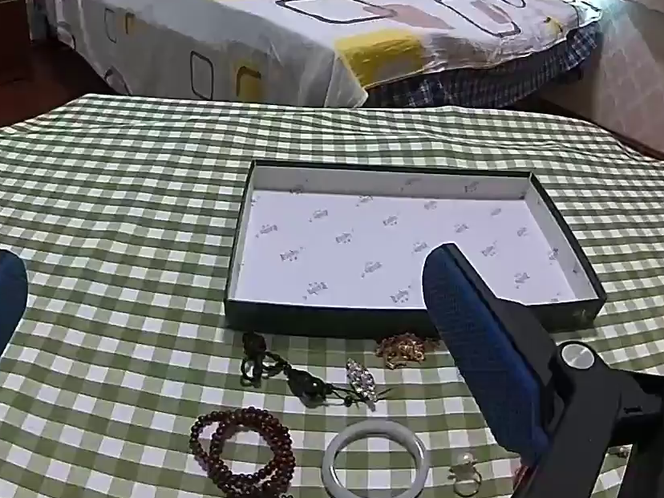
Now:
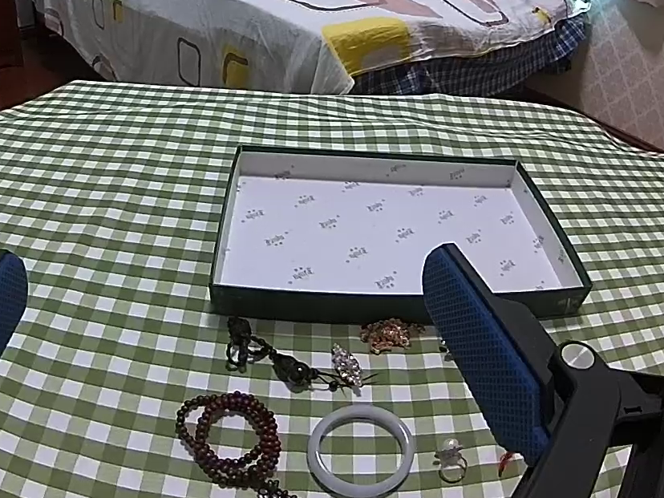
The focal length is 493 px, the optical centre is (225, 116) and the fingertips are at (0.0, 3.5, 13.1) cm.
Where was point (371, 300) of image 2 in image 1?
[386, 314]
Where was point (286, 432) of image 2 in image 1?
[301, 448]
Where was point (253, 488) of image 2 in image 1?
out of view
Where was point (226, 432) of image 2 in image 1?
[240, 448]
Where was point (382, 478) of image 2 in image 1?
[396, 492]
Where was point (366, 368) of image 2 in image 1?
[381, 383]
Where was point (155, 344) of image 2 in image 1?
[168, 359]
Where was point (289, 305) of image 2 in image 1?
[304, 320]
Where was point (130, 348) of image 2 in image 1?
[143, 363]
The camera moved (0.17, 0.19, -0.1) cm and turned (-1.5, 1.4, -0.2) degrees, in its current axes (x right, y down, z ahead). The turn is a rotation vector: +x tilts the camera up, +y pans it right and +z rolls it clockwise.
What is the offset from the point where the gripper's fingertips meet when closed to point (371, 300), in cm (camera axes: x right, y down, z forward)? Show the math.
In image 1: (386, 314)
Lens distortion: too large to triangulate
Depth: about 33.8 cm
Right of the camera: about 10.9 cm
Down from the camera: about 13.7 cm
From the fingertips = (right, down, depth) - fingertips = (10.9, 13.7, 33.8) - (0.0, 3.5, 13.1) = (10.9, 10.2, 20.7) cm
Would the fingertips close on that exact spot? no
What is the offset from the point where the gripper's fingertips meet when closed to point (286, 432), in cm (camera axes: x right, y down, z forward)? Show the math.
In image 1: (301, 448)
Lens distortion: too large to triangulate
Depth: about 27.1 cm
Right of the camera: about 4.0 cm
Down from the camera: about 20.6 cm
From the fingertips = (right, down, depth) - fingertips = (4.0, 20.6, 27.1) - (0.0, 3.5, 13.1) = (4.0, 17.1, 14.0) cm
Would the fingertips close on that exact spot? no
